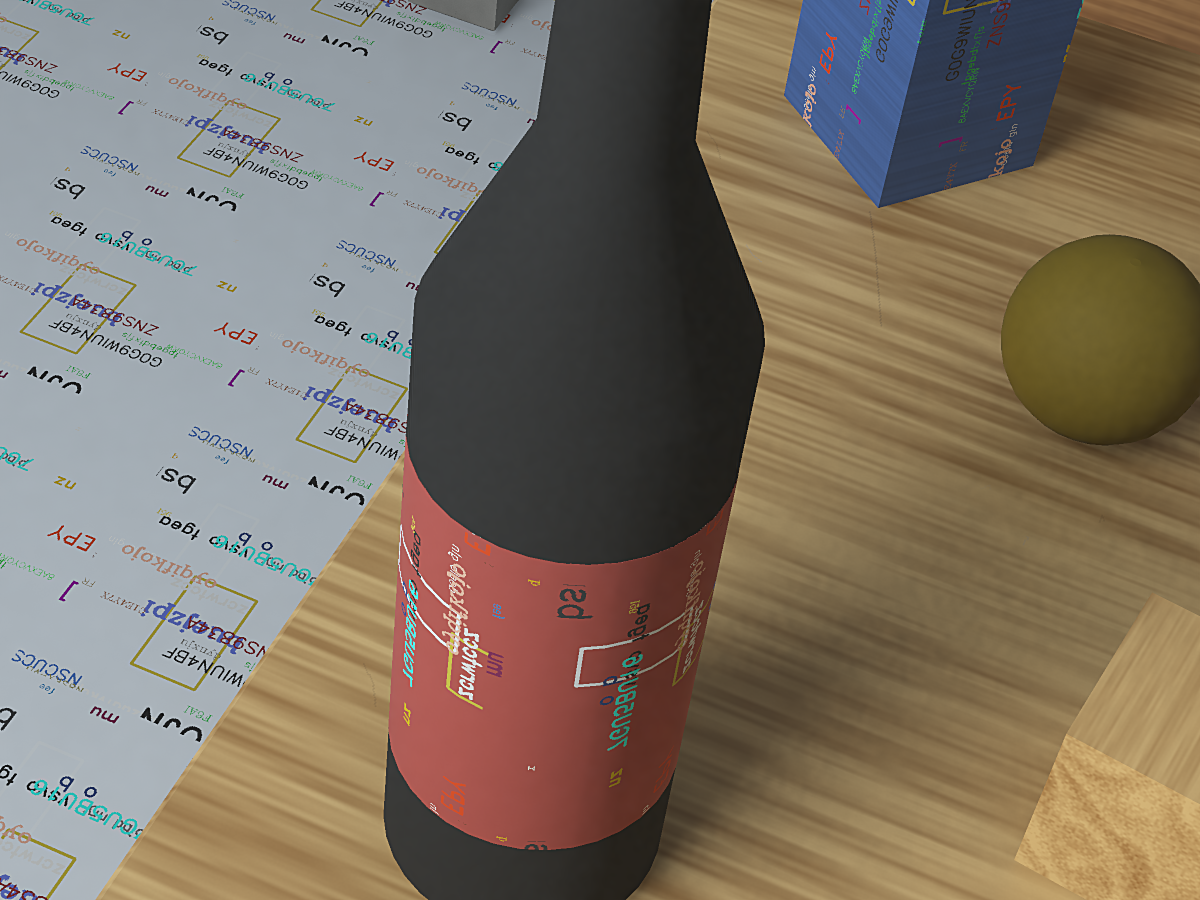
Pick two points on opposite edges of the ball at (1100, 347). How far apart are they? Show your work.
True size: about 6.5 cm
Opposite edges: (1100, 235), (1100, 444)
Size in pixels = 444 - 235 = 209 px
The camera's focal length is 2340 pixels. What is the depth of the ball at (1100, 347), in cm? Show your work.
Distance = focal length * true size / size in pixels = 2340 * 6.5 / 209 = 72.8 cm
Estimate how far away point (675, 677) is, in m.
0.555
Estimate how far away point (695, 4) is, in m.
0.431
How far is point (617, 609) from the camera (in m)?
0.517
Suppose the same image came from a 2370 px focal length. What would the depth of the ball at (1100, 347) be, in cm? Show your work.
Distance = focal length * true size / size in pixels = 2370 * 6.5 / 209 = 73.7 cm
